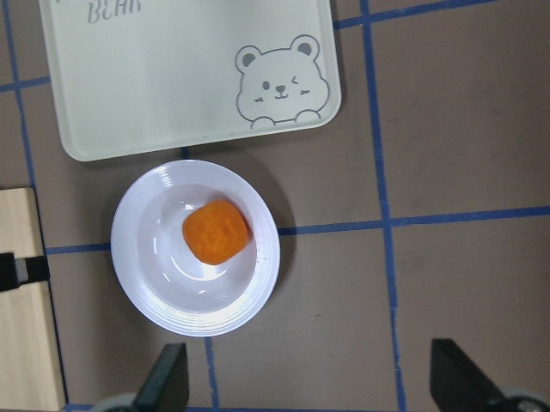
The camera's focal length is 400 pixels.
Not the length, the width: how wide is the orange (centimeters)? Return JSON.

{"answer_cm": 7.0}

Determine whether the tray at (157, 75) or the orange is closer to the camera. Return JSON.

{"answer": "orange"}

